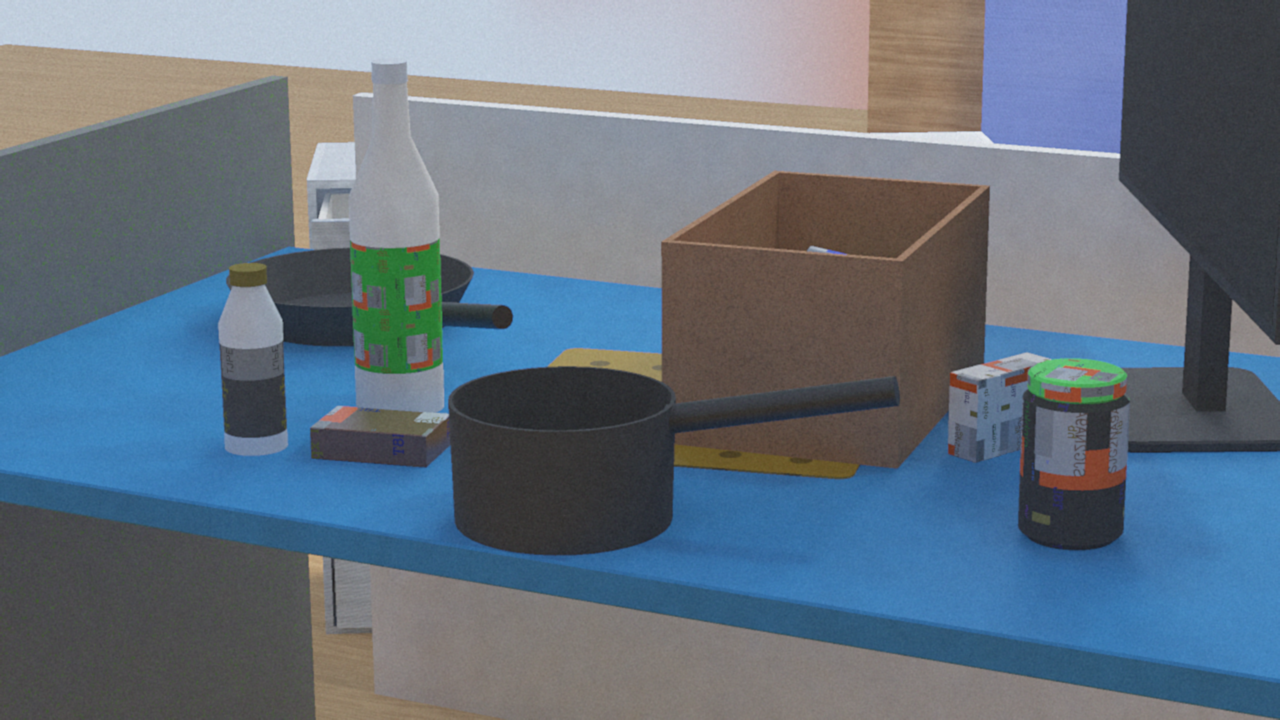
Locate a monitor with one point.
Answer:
(1210, 206)

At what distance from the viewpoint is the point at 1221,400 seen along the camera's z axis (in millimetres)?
2137

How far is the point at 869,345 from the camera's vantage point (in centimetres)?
200.3

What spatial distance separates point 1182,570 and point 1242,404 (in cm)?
39.2

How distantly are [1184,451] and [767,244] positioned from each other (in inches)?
17.22

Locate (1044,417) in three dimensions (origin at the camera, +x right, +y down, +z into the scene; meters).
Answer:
(0.290, 0.041, 1.822)

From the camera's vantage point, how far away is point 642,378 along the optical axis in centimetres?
194.7

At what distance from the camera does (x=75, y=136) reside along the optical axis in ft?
7.949

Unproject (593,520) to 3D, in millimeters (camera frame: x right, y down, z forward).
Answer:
(-34, 116, 1836)

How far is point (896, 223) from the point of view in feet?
7.474

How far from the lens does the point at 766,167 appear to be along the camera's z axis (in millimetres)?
2703

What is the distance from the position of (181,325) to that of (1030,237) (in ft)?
2.818

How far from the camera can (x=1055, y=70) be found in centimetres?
358.2

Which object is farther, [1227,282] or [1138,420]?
[1138,420]

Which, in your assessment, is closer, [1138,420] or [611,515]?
[611,515]

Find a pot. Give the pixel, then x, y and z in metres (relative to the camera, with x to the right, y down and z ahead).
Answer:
(597,466), at (-0.031, 0.077, 1.824)

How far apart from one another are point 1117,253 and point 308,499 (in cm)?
97.2

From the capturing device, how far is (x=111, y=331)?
2.444 m

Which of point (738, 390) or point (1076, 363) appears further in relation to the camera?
point (738, 390)
